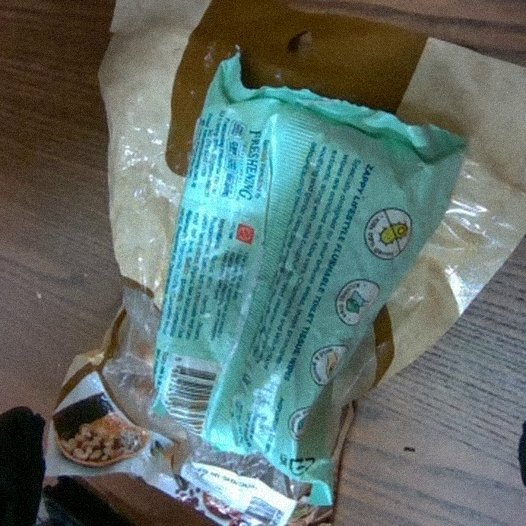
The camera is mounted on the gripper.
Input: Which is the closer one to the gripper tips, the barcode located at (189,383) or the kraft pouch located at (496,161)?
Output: the barcode
